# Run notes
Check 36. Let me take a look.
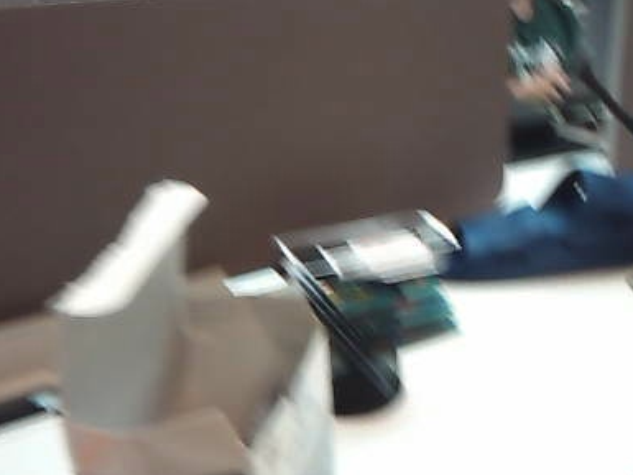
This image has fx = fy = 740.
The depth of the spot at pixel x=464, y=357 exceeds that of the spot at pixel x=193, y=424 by 39.4 cm.
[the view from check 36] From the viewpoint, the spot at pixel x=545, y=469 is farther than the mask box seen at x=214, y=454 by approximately 22.3 cm.
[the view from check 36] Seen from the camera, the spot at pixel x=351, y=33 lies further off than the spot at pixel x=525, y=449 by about 28.6 cm.
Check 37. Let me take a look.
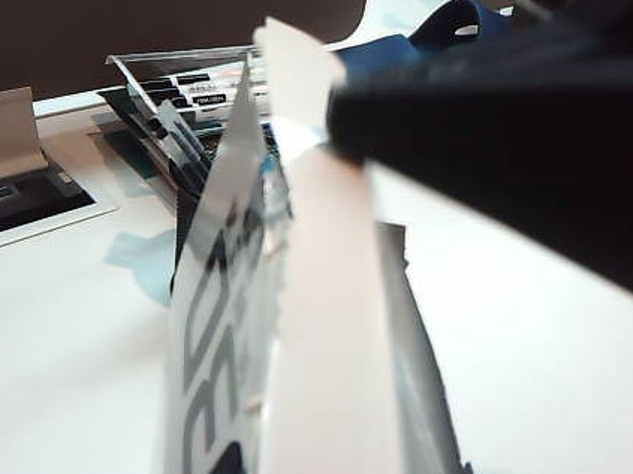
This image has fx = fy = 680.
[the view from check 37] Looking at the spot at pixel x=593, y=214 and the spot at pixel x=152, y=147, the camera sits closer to the spot at pixel x=593, y=214.
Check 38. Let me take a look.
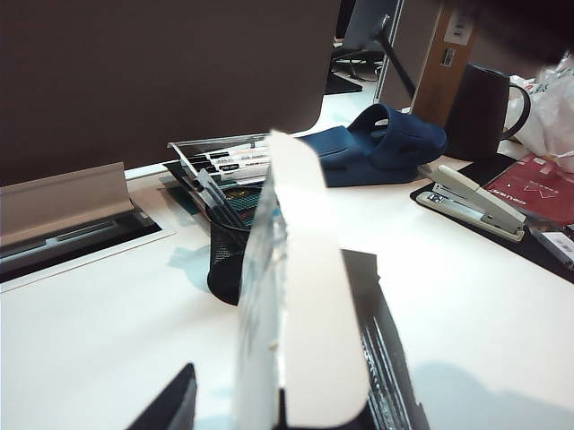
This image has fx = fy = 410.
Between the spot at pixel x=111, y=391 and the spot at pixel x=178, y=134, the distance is 39.3 cm.
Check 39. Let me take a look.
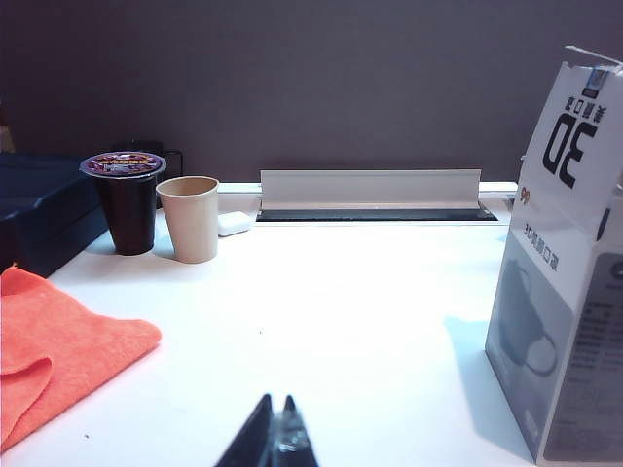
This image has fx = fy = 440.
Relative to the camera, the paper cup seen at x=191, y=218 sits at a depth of 51.8 cm.
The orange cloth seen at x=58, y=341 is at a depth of 40.1 cm.
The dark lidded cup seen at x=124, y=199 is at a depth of 52.3 cm.
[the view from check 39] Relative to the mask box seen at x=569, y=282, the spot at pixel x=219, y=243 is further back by 35.4 cm.
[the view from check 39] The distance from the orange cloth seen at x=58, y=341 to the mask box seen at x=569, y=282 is 41.1 cm.
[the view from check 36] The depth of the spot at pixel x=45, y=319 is 75.6 cm.
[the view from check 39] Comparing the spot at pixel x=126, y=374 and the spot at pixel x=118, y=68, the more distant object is the spot at pixel x=118, y=68.
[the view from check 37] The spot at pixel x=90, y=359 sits 40.1 cm from the camera.
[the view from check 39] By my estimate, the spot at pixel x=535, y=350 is 29.5 cm from the camera.
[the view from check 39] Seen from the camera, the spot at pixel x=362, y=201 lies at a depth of 75.2 cm.
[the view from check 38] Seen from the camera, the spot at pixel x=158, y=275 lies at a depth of 45.3 cm.
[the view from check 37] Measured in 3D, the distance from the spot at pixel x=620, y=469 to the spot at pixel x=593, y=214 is 32.1 cm.
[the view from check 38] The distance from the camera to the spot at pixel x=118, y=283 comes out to 43.5 cm.
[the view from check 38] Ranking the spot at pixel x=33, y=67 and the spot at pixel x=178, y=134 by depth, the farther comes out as the spot at pixel x=178, y=134.
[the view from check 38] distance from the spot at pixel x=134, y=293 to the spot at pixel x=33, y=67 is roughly 27.4 cm
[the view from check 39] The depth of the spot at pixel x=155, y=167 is 54.0 cm.
